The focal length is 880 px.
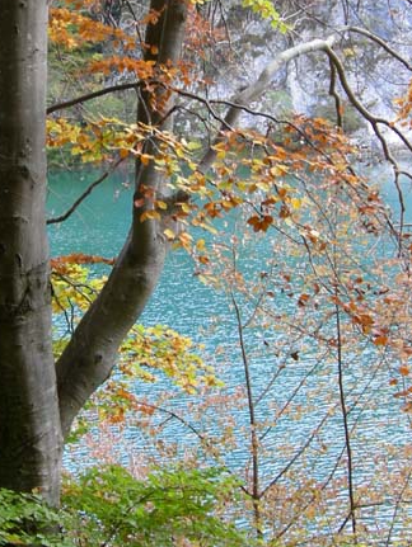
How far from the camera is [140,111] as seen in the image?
4112mm

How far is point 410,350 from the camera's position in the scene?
401cm

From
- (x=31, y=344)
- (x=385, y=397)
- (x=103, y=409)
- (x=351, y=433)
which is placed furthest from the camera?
(x=385, y=397)

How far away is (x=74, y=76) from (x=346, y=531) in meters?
3.50

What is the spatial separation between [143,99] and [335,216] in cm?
267

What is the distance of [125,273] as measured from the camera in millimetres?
4048

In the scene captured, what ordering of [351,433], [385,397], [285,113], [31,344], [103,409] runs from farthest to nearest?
1. [385,397]
2. [351,433]
3. [103,409]
4. [285,113]
5. [31,344]

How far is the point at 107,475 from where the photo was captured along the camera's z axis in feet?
13.8

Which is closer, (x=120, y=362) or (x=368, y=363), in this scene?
(x=120, y=362)

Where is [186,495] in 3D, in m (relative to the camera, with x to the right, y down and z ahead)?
(-0.09, 0.98, 3.97)

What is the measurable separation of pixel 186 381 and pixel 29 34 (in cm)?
294

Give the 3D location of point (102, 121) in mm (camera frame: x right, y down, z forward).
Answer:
(-422, -622, 3555)

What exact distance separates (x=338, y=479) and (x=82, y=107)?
144 inches

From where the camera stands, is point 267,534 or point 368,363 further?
point 368,363

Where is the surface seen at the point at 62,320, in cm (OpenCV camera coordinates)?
(-142, 46, 873)

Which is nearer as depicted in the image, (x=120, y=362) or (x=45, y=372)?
(x=45, y=372)

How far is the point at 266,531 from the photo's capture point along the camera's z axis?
5.88m

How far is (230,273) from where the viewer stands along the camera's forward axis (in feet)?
21.9

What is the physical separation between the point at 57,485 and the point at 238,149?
1573mm

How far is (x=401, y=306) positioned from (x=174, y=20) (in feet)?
8.25

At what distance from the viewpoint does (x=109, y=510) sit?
3.93 meters

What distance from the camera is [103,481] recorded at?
4.32 meters

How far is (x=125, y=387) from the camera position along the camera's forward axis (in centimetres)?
557
